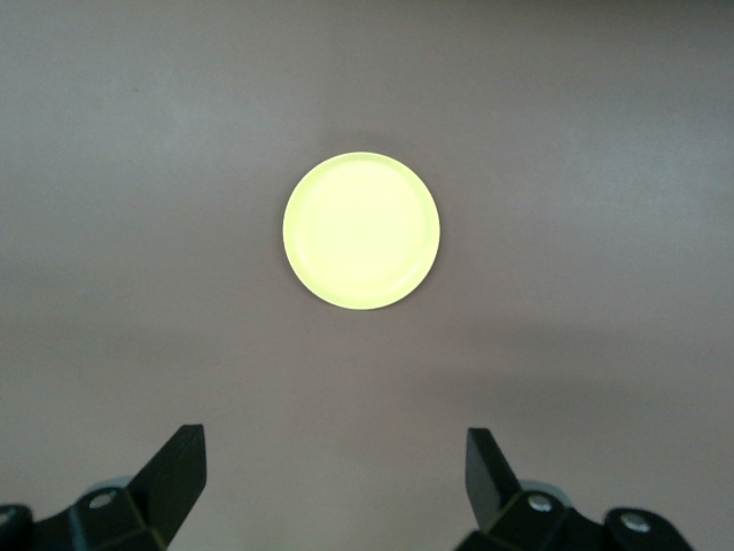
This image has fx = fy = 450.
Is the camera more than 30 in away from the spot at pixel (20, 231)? no
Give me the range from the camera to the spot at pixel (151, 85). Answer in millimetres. 518
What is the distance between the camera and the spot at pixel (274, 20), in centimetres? 50.7
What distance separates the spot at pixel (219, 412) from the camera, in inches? 22.8
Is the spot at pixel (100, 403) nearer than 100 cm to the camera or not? yes
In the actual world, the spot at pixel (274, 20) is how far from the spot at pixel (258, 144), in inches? 5.5
